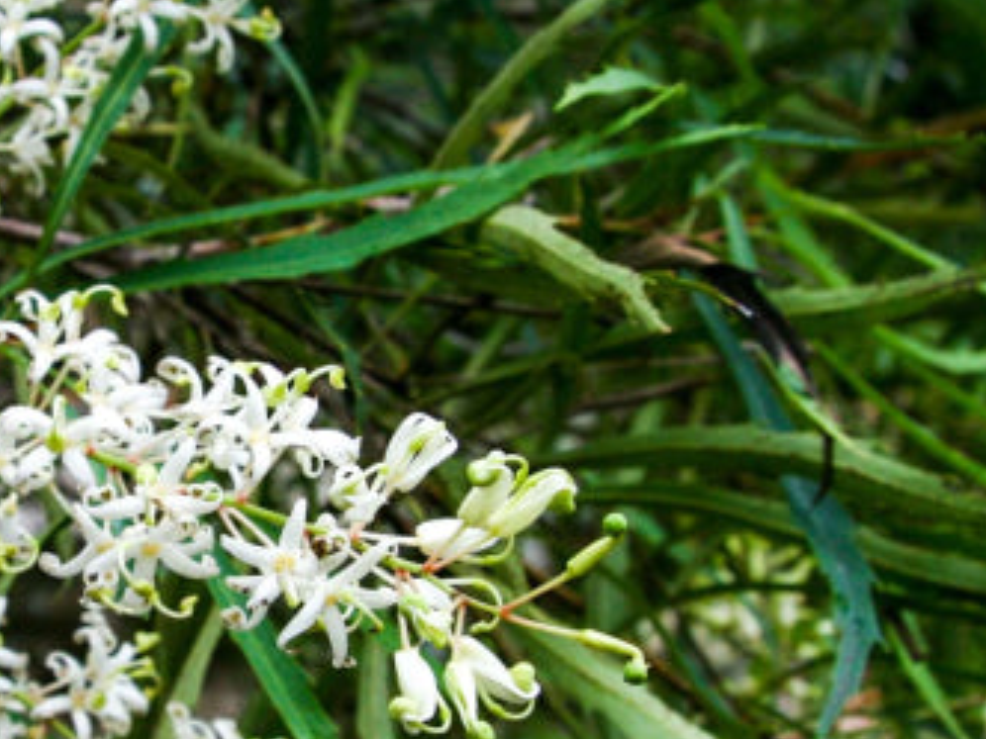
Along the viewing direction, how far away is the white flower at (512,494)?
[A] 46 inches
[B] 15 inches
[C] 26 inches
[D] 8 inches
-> [B]
